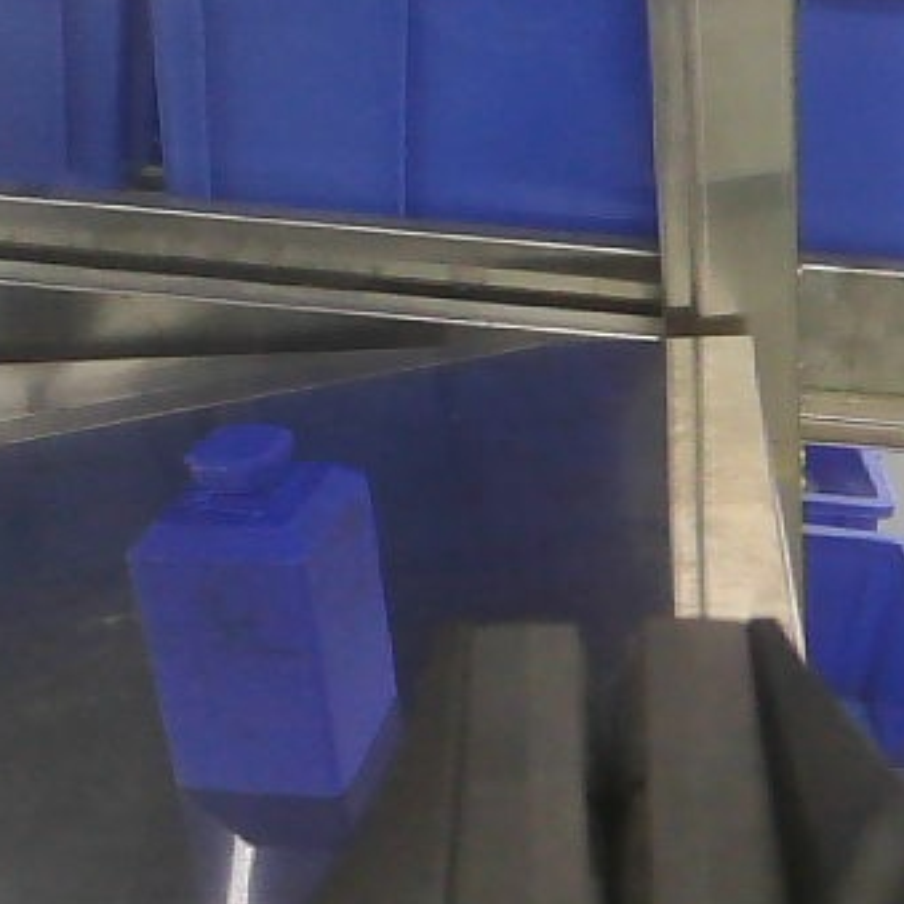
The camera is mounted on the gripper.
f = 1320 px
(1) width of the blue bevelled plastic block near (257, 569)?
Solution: 5.5 centimeters.
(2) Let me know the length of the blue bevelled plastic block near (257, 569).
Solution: 9.2 centimeters.
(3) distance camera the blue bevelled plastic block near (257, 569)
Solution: 30.3 centimeters.
